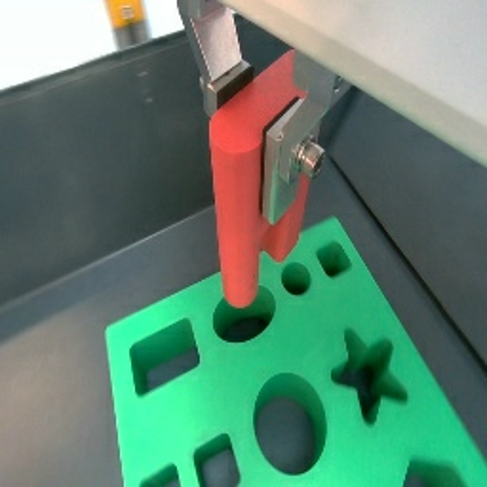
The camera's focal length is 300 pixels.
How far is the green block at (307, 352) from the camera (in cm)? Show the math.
Physical span ≈ 24.8 cm
Opposite edges: (109, 352), (417, 352)
Span in pixels = 417 - 109 = 308 px
Distance = focal length * physical span / span in pixels = 300 * 24.8 / 308 = 24.2 cm
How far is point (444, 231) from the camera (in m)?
0.301
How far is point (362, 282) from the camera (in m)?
0.264
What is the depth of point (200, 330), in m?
0.249
